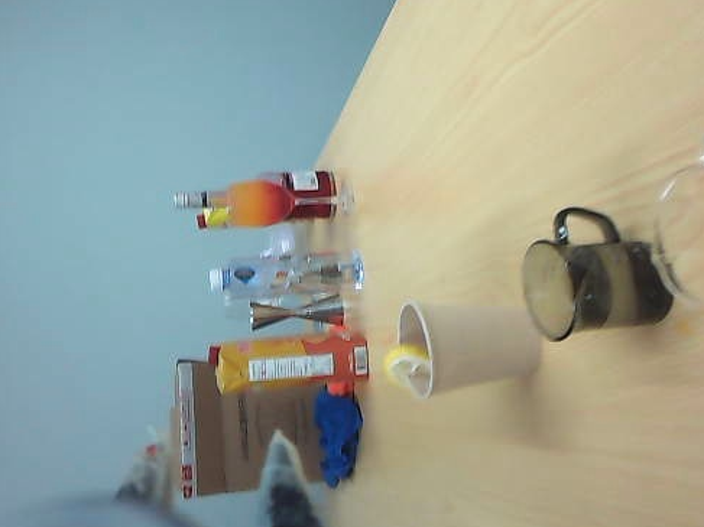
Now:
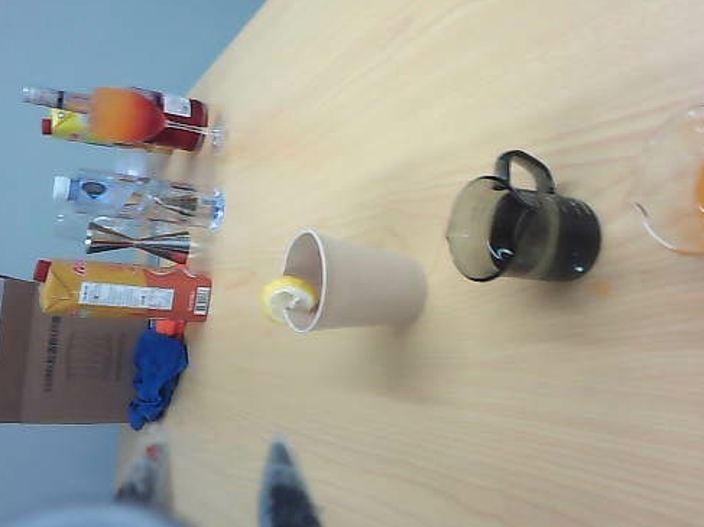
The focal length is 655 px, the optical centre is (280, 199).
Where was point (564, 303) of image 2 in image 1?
[657, 345]
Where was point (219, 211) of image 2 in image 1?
[359, 273]
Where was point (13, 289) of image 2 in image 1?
[200, 371]
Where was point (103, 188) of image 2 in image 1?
[252, 272]
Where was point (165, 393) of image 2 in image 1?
[348, 451]
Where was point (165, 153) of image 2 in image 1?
[308, 223]
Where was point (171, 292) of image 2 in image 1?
[330, 357]
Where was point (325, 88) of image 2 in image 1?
[421, 150]
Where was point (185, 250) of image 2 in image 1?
[340, 312]
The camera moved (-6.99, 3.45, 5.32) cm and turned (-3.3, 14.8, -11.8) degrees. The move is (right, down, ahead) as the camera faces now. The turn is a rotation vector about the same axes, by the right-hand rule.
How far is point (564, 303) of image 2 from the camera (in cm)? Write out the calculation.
Same point in image 1: (657, 345)
Lens distortion: small
Corrected for the turn = (657, 345) rotated by (3.3, -14.8, 11.8) degrees = (426, 343)
Disparity in x = 426 − 564 = -138 px
Pixels from centre = 426 − 280 = 146 px
Depth = (focal length × move right − pixels from centre × move ahead) ÷ disparity = (655 × (-6.99) − 146 × 5.32) ÷ (-138) = (-4578.45 − 776.72) ÷ (-138) = -5355.17 ÷ (-138) = 38.8 cm
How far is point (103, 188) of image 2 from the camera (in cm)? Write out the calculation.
Same point in image 1: (252, 272)
Lens distortion: small
Corrected for the turn = (252, 272) rotated by (3.3, -14.8, 11.8) degrees = (67, 211)
Disparity in x = 67 − 103 = -36 px
Pixels from centre = 67 − 280 = -213 px
Depth = (focal length × move right − pixels from centre × move ahead) ÷ disparity = (655 × (-6.99) − (-213) × 5.32) ÷ (-36) = (-4578.45 − (-1133.16)) ÷ (-36) = -3445.29 ÷ (-36) = 95.7 cm
